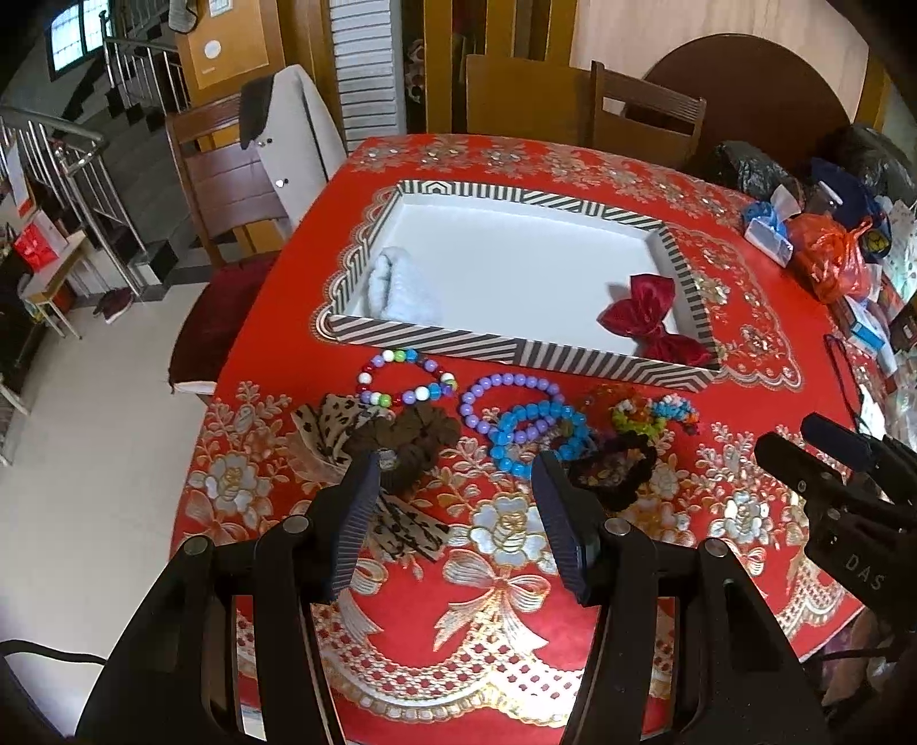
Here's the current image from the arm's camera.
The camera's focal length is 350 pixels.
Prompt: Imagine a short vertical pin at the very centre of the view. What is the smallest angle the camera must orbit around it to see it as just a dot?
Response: 33°

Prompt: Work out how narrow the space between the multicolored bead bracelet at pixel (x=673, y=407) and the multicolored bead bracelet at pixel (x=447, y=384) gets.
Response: 15 centimetres

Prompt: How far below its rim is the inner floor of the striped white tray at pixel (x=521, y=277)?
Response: 3 centimetres

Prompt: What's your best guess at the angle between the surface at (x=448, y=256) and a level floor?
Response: 0°

